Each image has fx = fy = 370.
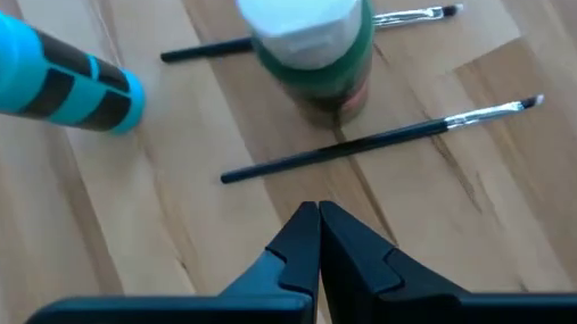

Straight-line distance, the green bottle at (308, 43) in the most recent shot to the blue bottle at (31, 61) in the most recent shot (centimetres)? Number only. 10.2
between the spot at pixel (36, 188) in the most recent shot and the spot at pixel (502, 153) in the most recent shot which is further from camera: spot at pixel (36, 188) in the most recent shot
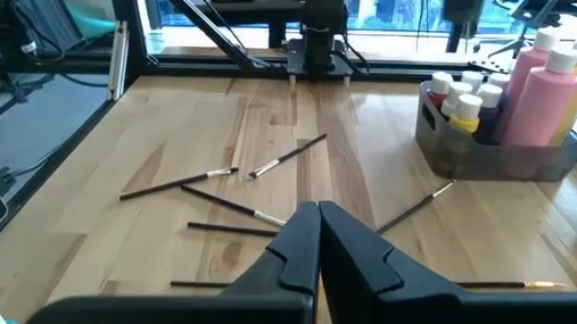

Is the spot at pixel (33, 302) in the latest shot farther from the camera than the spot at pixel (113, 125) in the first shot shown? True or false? True
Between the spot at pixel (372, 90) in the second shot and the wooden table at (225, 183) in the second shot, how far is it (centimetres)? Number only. 37.3
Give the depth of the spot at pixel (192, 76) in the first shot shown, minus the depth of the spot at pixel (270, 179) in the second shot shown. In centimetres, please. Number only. -28.8
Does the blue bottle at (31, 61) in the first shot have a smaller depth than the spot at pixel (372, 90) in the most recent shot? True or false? True
